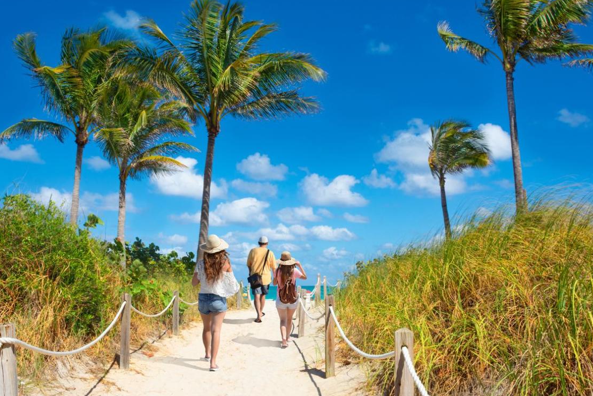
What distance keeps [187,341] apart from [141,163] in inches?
678

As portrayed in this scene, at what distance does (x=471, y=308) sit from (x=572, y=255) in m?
1.12

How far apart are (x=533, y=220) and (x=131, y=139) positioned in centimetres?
1707

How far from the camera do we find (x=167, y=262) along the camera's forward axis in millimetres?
15611

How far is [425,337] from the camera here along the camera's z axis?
460 centimetres

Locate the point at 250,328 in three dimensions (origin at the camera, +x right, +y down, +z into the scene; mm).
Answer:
(-1075, 3061, 10767)

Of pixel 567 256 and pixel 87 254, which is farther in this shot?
pixel 87 254

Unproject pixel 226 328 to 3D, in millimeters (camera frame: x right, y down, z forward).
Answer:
(-1640, 3063, 10760)

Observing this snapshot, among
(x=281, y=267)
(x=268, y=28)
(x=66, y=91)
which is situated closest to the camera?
(x=281, y=267)

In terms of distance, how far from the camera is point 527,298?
4.37m

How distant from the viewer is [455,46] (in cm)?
1933

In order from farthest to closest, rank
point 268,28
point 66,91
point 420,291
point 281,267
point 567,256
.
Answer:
point 66,91 → point 268,28 → point 281,267 → point 420,291 → point 567,256

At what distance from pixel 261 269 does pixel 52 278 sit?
4.76m

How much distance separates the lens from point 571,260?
4.40 metres

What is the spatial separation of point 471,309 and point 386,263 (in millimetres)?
3994

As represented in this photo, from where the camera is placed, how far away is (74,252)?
6.45m

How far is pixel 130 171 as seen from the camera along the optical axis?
24.0 m

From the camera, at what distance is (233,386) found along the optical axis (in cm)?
621

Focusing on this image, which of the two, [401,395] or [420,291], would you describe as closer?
[401,395]

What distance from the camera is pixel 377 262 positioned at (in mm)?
10371

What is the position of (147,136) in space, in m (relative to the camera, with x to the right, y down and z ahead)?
(-7.25, -2.97, 22.27)

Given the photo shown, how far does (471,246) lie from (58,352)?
15.5ft

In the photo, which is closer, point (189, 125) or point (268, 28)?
point (268, 28)
